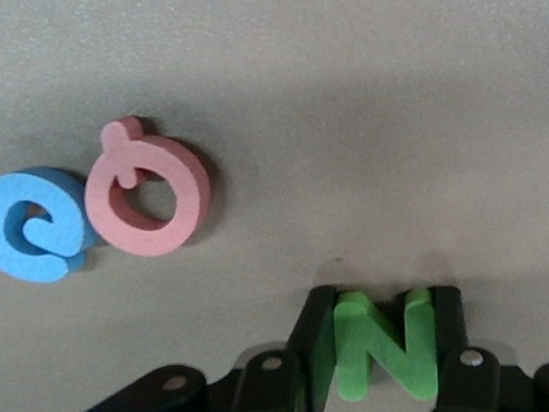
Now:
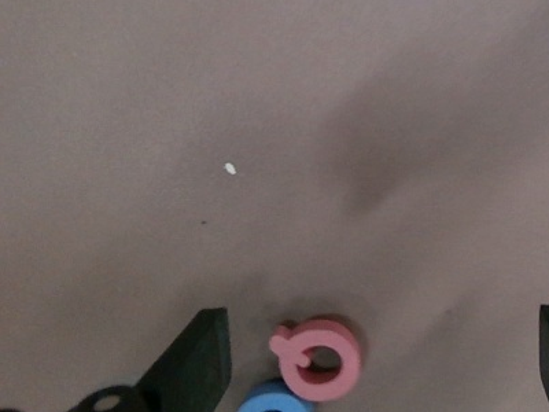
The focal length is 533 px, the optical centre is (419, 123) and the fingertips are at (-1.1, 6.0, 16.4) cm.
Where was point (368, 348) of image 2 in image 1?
[216, 225]
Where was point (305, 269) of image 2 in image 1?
[220, 77]
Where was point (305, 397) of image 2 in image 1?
[94, 224]
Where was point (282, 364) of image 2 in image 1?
[98, 161]
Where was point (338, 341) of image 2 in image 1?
[188, 188]
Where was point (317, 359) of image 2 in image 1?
[145, 191]
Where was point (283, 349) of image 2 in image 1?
[115, 146]
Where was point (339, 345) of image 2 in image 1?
[185, 194]
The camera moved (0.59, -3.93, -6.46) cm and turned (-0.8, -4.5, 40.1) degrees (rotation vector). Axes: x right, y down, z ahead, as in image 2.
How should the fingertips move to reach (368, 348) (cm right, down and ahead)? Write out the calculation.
Match in image 1: (216, 225)
Lens distortion: small
Corrected for the turn = (216, 225) rotated by (0.8, 4.5, -40.1) degrees = (367, 306)
Disparity in y = 306 − 348 = -42 px
Pixels from centre = 306 − 123 = 183 px
Depth = (focal length × move down − pixels from centre × move ahead) / disparity = (533 × (-3.93) − 183 × (-6.46)) / (-42) = (-2094.69 − (-1182.18)) / (-42) = -912.51 / (-42) = 21.7 cm
Right of the camera = (x − centre x) × depth / focal length = (368 − 419) × 21.7 / 533 = -2.1 cm
Down from the camera = (y − centre y) × depth / focal length = (348 − 123) × 21.7 / 533 = 9.2 cm
Offset = (right, down, depth) − fingertips = (-2.1, 9.2, 21.7) − (-1.1, 6.0, 16.4) = (-1.0, 3.2, 5.3) cm
Between the fingers? no
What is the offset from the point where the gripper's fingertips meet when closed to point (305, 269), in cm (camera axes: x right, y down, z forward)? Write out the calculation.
Match in image 1: (220, 77)
Lens distortion: small
Corrected for the turn = (220, 77) rotated by (0.8, 4.5, -40.1) degrees = (278, 193)
Disparity in y = 193 − 269 = -76 px
Pixels from centre = 193 − 123 = 70 px
Depth = (focal length × move down − pixels from centre × move ahead) / disparity = (533 × (-3.93) − 70 × (-6.46)) / (-76) = (-2094.69 − (-452.2)) / (-76) = -1642.49 / (-76) = 21.6 cm
Right of the camera = (x − centre x) × depth / focal length = (305 − 419) × 21.6 / 533 = -4.6 cm
Down from the camera = (y − centre y) × depth / focal length = (269 − 123) × 21.6 / 533 = 5.9 cm
Offset = (right, down, depth) − fingertips = (-4.6, 5.9, 21.6) − (-1.1, 6.0, 16.4) = (-3.5, -0.1, 5.2) cm
Between the fingers? no
